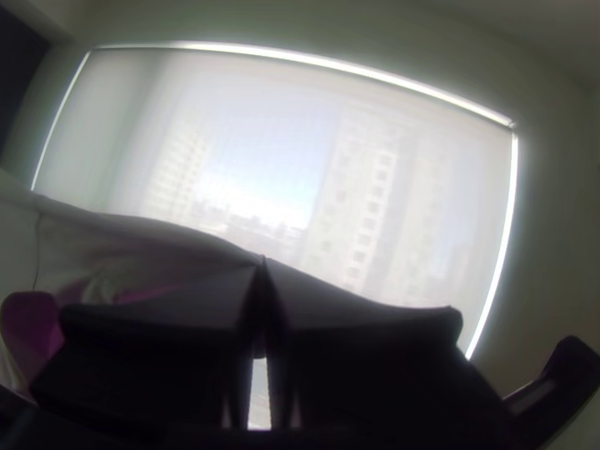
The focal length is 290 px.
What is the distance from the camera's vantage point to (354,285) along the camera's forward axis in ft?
2.594

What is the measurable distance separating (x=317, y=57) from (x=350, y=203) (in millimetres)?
486

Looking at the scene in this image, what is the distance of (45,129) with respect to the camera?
91.4 cm

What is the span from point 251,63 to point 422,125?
603mm

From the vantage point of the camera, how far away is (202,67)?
86.7 centimetres

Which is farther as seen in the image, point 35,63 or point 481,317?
point 35,63

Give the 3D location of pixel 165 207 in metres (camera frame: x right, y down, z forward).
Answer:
(-0.429, -0.051, 0.845)

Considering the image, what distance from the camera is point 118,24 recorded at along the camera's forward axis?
0.916 metres

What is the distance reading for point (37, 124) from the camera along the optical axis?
925 millimetres

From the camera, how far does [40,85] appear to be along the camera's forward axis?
3.116 ft

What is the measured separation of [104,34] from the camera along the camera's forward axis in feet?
3.019

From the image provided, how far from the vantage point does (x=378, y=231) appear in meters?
0.794

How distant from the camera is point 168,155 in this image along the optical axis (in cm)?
85.7

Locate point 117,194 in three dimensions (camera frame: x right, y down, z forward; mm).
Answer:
(-639, -94, 861)

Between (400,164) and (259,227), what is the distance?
454 mm

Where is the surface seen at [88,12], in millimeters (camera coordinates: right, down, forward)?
(-1176, -1193, 940)

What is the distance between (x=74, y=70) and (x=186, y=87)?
2.474 ft

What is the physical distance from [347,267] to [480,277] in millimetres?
438

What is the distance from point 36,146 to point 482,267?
75.92 inches
